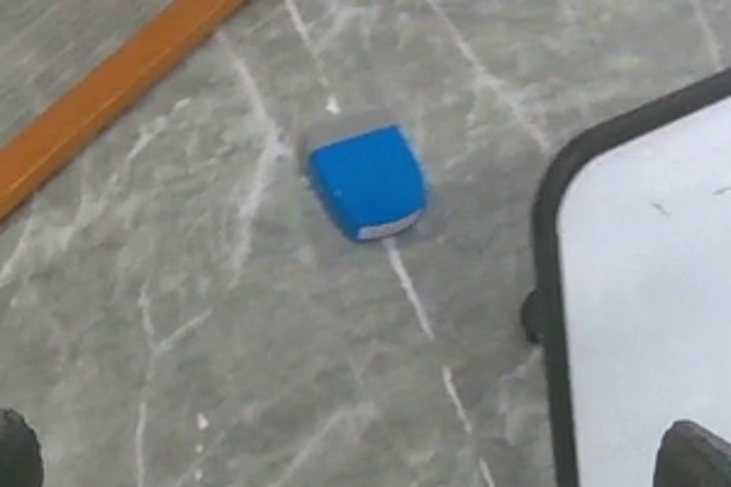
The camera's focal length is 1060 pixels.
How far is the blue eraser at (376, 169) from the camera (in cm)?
46.3
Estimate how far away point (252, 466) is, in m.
0.40
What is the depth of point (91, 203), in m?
0.45
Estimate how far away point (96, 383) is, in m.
0.41
